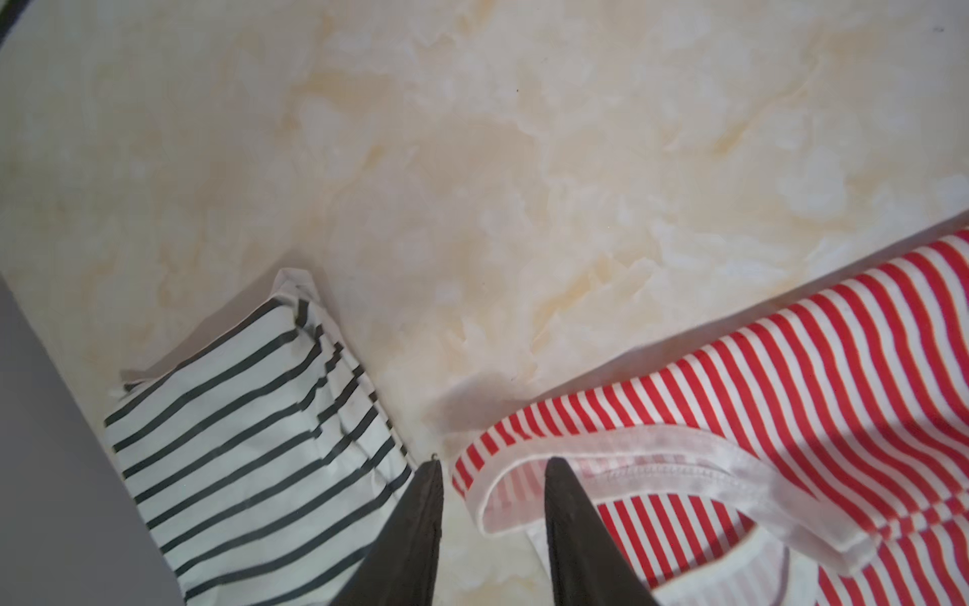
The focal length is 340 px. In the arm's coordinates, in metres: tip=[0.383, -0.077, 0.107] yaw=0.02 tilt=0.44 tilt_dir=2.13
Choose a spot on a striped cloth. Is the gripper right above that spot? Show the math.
Striped cloth: pixel (832, 388)
Going straight down, the gripper lands at: (524, 374)
Offset right in the picture: about 0.144 m
Offset up in the picture: about 0.003 m
Picture right, in the arm's axes = (cos(yaw), sin(yaw)) = (cos(0.02), sin(0.02)) = (1.000, 0.020)
Picture up, in the arm's axes = (-sin(yaw), cos(yaw)) = (-0.020, 1.000)
Move = offset right * picture right + offset up * picture up = 0.144 * (1.000, 0.020) + 0.003 * (-0.020, 1.000) = (0.144, 0.006) m
Target = tip + move = (0.383, -0.077) + (0.144, 0.006) = (0.527, -0.071) m
Length of the move = sqrt(0.144^2 + 0.006^2) = 0.144 m
Lined up (within 0.02 m)? 0.144 >= 0.02, so no
